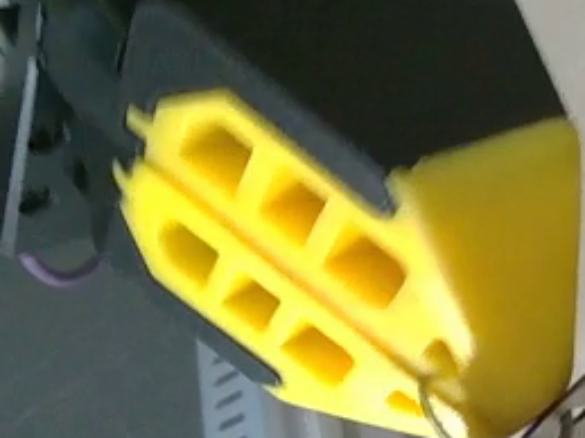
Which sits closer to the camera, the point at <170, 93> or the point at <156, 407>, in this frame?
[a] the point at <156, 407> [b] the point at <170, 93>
[b]
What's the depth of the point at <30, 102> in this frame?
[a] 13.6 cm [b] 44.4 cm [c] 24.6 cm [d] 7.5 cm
[a]
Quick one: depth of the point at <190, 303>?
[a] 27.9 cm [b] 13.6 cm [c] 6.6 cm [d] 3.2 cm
[b]
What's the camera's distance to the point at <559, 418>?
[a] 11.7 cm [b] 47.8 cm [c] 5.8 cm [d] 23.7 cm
[a]
